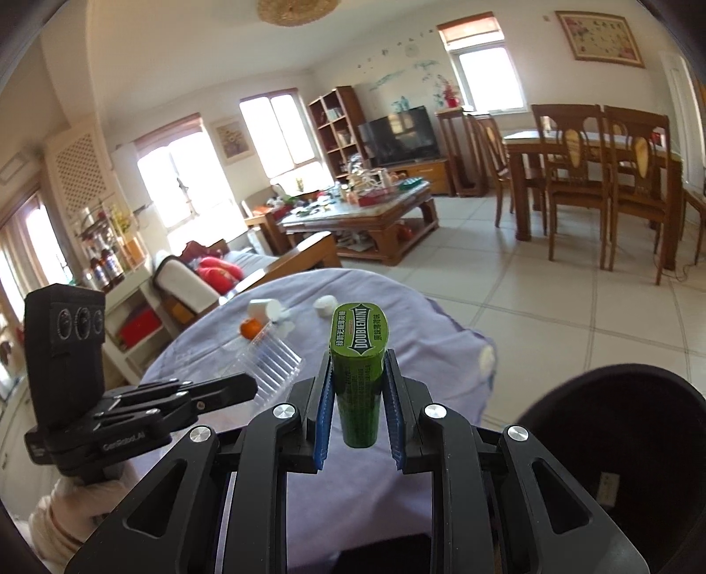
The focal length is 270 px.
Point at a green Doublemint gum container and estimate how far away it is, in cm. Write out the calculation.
Position in the image: (358, 367)
Endpoints: (332, 372), (381, 377)
Apparent span = √((381 − 332)² + (377 − 372)²) = 49 px
Real span ≈ 1.9 cm
Distance from the camera = focal length × real span ÷ apparent span = 270 × 1.9 ÷ 49 = 10.5 cm
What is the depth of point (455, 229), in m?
2.31
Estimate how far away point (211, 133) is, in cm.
301.7
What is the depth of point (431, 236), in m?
2.35
